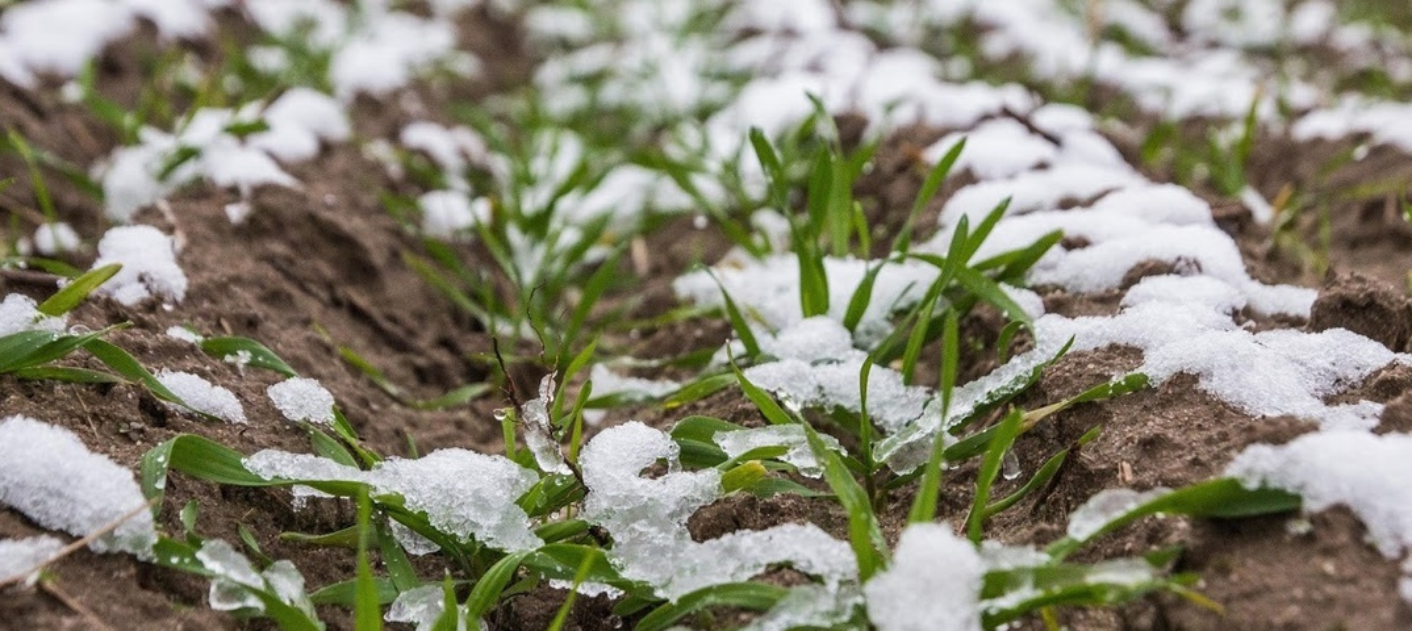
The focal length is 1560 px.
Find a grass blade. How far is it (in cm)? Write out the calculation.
Location: (938, 443)
Opposite edges: (923, 522), (955, 313)
Span in pixels = √((955 − 923)² + (522 − 313)²) = 211 px
Physical span ≈ 4.8 cm
Depth = focal length × physical span ÷ span in pixels = 1560 × 4.8 ÷ 211 = 35.5 cm
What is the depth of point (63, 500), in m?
0.368
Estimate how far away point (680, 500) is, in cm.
40.0
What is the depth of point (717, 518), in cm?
39.8
